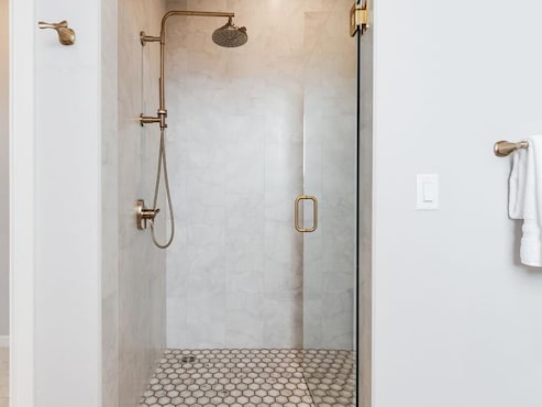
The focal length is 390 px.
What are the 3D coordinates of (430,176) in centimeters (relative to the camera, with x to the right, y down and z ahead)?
(51, -9, 129)

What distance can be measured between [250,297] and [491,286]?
5.71 ft

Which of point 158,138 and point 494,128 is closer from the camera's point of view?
point 494,128

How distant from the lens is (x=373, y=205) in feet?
4.21

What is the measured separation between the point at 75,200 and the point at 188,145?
1485 millimetres

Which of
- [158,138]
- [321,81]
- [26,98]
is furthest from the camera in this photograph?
[158,138]

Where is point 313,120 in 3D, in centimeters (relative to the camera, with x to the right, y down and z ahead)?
(23, -45, 210)

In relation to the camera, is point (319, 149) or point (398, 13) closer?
point (398, 13)

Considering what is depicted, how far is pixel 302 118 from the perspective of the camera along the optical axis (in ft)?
9.06

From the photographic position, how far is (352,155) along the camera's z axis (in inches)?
58.4

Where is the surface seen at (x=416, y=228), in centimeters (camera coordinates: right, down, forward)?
(46, 8, 129)

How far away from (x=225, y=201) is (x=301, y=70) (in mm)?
1074

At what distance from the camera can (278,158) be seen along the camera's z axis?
2783mm

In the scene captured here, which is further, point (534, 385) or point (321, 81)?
point (321, 81)

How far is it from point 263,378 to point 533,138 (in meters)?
1.78

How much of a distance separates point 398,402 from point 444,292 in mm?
389

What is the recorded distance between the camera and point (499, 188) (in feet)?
4.32

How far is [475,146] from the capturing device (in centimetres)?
130

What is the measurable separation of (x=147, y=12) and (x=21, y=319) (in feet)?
5.69

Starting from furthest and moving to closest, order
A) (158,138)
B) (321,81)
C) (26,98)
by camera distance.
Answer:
(158,138) > (321,81) > (26,98)

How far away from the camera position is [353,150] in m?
1.47

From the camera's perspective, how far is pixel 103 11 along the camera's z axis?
4.36 ft

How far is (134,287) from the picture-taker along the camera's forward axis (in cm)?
183
